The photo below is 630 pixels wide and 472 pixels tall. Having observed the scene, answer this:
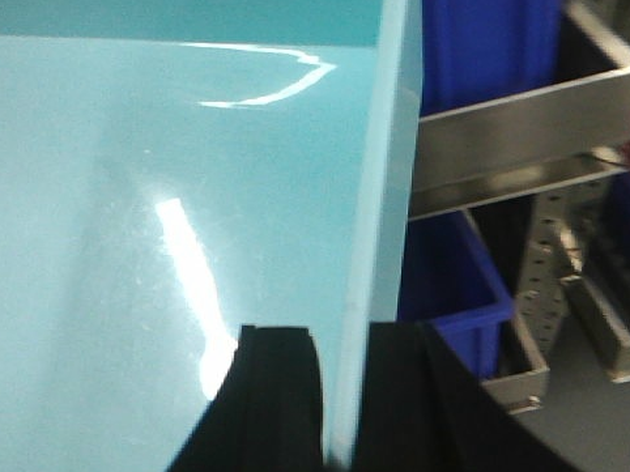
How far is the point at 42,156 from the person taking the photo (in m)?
0.234

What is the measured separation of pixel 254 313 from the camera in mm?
210

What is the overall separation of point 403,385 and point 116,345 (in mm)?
144

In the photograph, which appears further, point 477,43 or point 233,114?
point 477,43

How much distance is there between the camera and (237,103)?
227 mm

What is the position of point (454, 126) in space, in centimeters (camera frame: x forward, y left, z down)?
(52.6, -11.5, -9.0)

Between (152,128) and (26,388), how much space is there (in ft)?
0.312

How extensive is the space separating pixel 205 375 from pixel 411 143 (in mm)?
97

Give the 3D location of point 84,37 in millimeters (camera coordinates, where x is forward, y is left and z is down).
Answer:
(242, 87, -75)

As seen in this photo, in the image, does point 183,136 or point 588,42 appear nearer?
point 183,136

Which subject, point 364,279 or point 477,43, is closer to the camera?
point 364,279

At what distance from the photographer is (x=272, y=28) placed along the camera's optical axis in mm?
221

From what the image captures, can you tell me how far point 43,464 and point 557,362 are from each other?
1028 mm

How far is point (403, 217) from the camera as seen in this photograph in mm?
171

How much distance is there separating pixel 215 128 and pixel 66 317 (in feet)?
0.263

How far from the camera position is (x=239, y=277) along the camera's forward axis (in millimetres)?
214

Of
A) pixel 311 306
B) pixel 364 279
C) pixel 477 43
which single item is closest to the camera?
pixel 364 279

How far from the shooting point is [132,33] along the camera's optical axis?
0.235 meters

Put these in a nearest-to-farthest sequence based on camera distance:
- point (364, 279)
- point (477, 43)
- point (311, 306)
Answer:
1. point (364, 279)
2. point (311, 306)
3. point (477, 43)

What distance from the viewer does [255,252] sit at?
0.216 m

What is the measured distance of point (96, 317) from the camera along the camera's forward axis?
218 millimetres

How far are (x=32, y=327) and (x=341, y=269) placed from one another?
0.105m

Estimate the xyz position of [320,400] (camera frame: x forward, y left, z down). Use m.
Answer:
(0.096, -0.001, 0.024)
